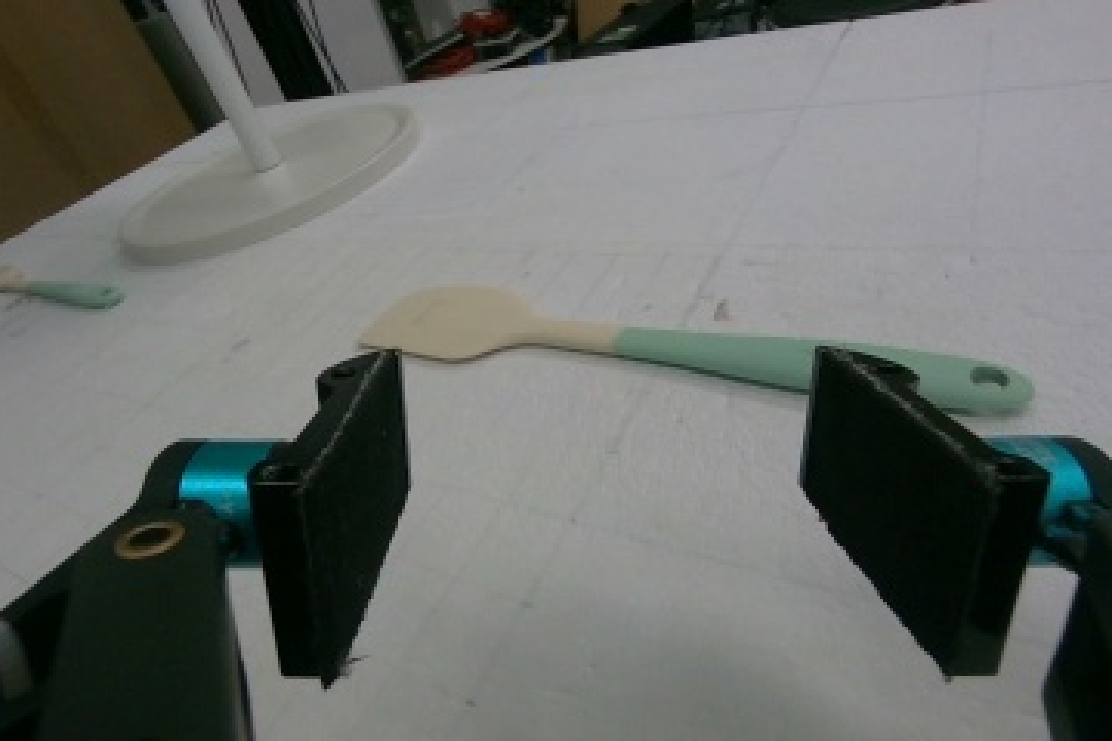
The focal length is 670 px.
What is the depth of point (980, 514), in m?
0.064
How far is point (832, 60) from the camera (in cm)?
35.3
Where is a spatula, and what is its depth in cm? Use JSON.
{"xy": [684, 353], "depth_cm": 19.5}
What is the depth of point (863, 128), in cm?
28.3
